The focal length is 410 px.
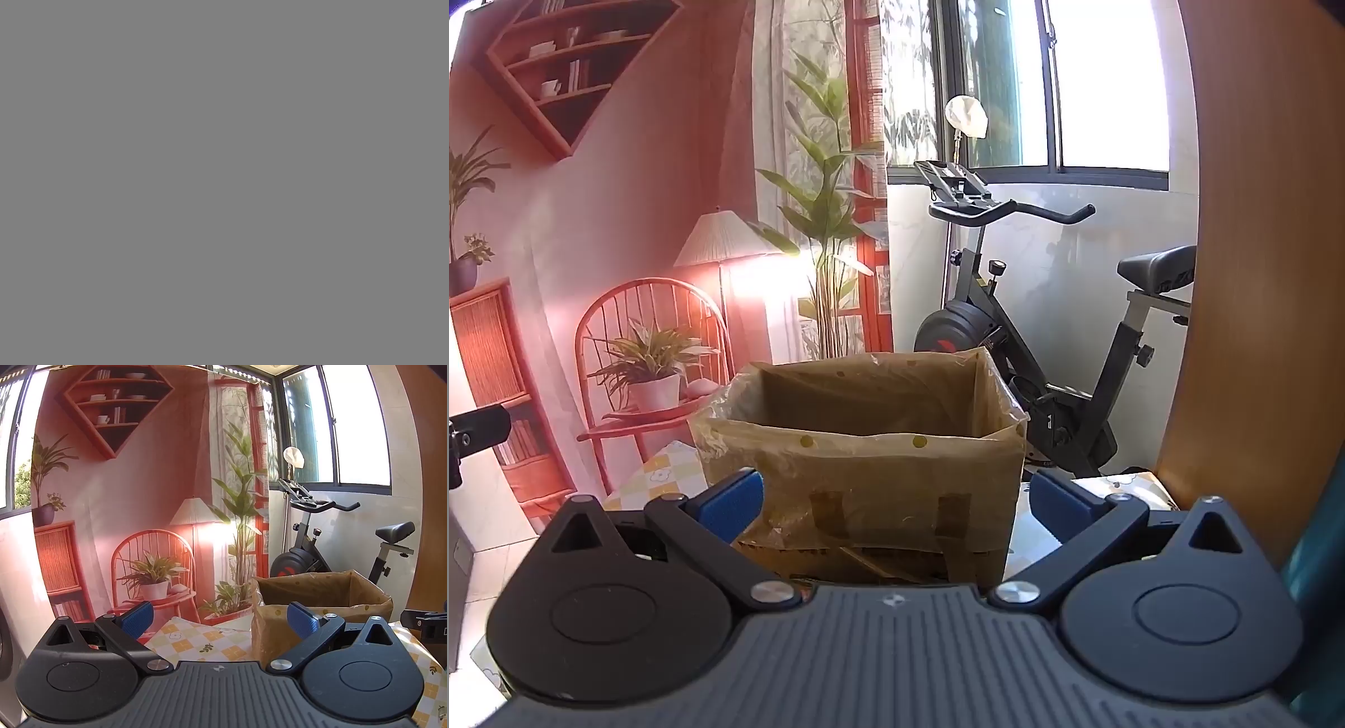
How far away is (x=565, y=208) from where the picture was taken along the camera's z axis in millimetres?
685

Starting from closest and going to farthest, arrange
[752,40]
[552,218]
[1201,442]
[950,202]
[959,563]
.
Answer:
[959,563] < [1201,442] < [552,218] < [752,40] < [950,202]

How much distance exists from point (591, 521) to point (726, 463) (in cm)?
30.5

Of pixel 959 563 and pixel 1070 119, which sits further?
pixel 1070 119

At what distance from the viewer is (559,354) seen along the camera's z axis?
30.52 inches

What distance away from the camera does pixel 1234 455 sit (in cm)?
46.0

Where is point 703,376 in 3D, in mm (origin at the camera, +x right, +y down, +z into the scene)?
(-493, 18, 1015)

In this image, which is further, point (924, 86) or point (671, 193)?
point (924, 86)

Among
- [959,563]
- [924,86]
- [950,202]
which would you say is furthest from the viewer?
[924,86]

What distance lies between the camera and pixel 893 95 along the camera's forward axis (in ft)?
5.184

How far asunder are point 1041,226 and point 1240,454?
1130 millimetres

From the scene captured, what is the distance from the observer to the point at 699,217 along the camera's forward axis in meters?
0.884

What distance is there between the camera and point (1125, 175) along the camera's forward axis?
112.8 centimetres

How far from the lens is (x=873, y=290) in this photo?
123.5 centimetres

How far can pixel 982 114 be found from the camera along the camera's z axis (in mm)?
1519

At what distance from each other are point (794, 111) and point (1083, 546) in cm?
114.8

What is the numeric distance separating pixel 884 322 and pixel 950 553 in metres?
0.977

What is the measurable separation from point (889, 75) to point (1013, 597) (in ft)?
6.577

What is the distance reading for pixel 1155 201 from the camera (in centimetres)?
97.9

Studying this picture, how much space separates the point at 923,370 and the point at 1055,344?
111.0 cm

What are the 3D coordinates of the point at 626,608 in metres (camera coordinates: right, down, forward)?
(-0.039, 0.035, 0.045)

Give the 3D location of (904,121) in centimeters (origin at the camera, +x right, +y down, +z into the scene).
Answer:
(5.0, -111.5, 164.9)

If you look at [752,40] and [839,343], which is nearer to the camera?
[752,40]
